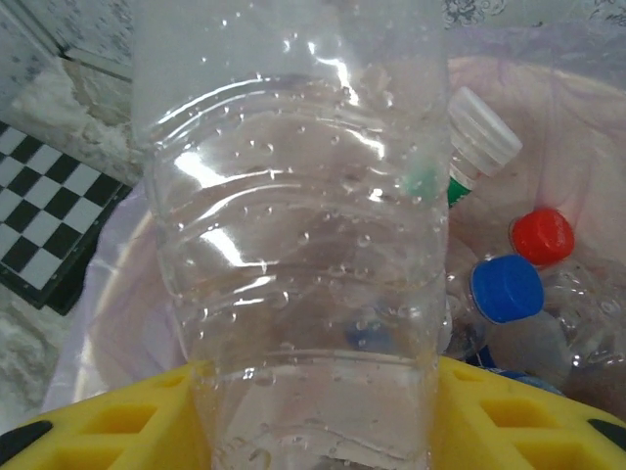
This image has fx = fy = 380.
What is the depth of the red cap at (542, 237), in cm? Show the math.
True size ≈ 3.0 cm
Endpoints: (529, 214), (556, 262)
Size in the image = sqrt((556 - 529)^2 + (262 - 214)^2) = 55 px
Distance = focal length * true size / size in the image = 380 * 3.0 / 55 = 20.7 cm
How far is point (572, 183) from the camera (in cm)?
19.2
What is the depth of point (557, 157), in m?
0.187
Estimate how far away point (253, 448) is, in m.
0.068
